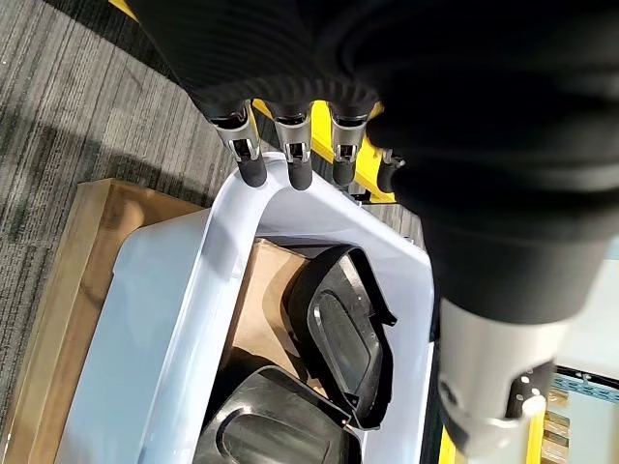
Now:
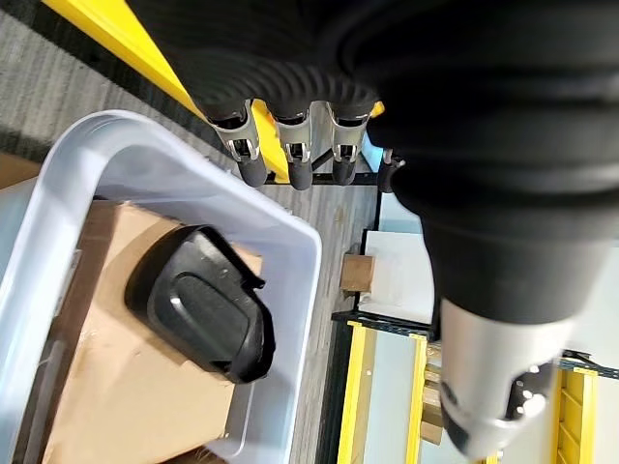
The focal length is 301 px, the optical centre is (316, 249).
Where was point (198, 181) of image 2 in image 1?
[336, 215]
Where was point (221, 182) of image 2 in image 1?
[353, 215]
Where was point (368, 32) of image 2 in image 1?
on the gripper
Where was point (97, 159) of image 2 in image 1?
[262, 202]
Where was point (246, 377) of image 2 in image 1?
[362, 422]
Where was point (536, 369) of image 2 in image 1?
on the gripper
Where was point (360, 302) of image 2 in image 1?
hidden
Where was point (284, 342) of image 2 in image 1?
[402, 387]
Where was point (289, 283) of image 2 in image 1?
[406, 319]
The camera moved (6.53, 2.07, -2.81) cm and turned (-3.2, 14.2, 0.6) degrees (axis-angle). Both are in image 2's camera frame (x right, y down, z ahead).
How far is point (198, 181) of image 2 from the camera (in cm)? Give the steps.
Match in image 1: (336, 215)
Lens distortion: small
With the camera's turn undone = (336, 215) rotated by (3.2, -14.2, -0.6) degrees = (260, 197)
Shift in x = 260 - 198 = 62 px
Pixels from centre = 260 - 316 = -56 px
Depth = (focal length * move right - pixels from centre * move ahead) / shift = (301 * 6.53 - (-56) * (-2.81)) / 62 = (1965.53 - 157.36) / 62 = 1808.17 / 62 = 29.2 cm
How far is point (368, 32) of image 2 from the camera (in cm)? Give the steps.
Match in image 1: it moves with the camera, so can't triangulate
Depth by eye ≈ 5.3 cm
